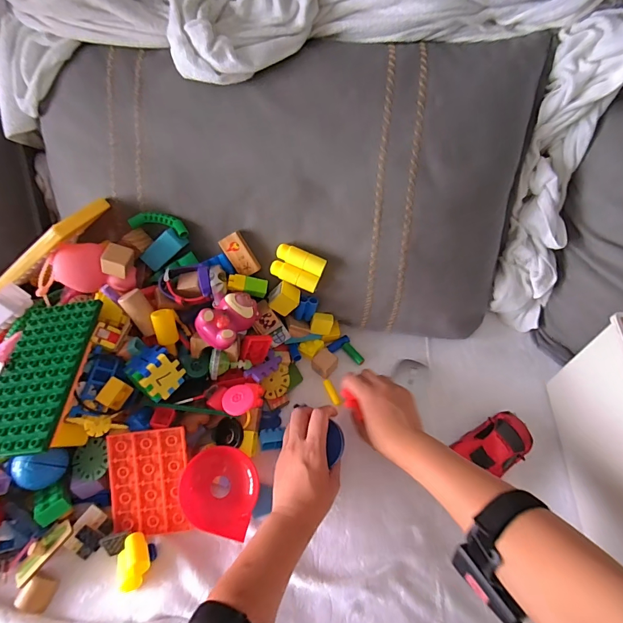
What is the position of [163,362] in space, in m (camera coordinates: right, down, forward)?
(-0.182, 0.063, 0.449)

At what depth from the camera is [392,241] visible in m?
0.49

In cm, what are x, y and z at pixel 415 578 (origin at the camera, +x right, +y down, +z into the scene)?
(12.2, 31.1, 42.6)

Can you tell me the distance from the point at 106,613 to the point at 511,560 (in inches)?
16.76

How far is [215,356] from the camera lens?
1.531 feet

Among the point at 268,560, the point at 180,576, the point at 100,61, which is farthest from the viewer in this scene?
the point at 100,61

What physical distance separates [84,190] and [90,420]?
311mm

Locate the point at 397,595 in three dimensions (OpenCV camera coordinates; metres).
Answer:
(0.098, 0.325, 0.418)

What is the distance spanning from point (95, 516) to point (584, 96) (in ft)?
2.62

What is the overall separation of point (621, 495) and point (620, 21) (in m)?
0.53

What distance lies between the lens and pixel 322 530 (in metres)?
0.45

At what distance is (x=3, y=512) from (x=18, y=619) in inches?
4.42

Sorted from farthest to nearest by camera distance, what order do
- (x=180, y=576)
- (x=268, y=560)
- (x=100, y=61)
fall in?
1. (x=100, y=61)
2. (x=180, y=576)
3. (x=268, y=560)

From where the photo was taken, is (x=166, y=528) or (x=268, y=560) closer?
(x=268, y=560)

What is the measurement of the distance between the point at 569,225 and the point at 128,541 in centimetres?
73.5

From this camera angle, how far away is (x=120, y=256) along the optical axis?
17.96 inches

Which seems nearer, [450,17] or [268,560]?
[268,560]

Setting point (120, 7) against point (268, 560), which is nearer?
point (268, 560)

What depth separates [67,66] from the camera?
0.48 metres

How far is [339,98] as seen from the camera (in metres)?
0.45

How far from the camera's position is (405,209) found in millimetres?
472

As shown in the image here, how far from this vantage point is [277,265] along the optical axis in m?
0.50

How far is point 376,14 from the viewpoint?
436 mm
